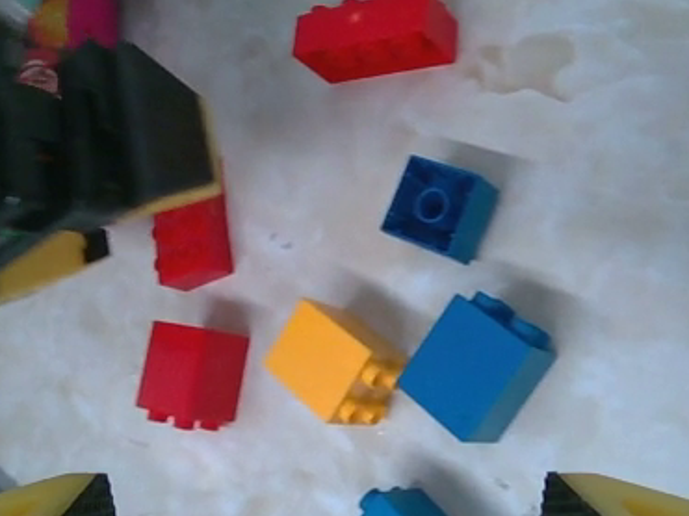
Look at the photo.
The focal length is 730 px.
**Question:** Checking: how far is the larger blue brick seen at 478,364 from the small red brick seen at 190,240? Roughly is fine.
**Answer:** 16 cm

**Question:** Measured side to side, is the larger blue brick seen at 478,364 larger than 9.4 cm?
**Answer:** no

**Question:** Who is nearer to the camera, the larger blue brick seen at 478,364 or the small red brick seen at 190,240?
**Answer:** the larger blue brick

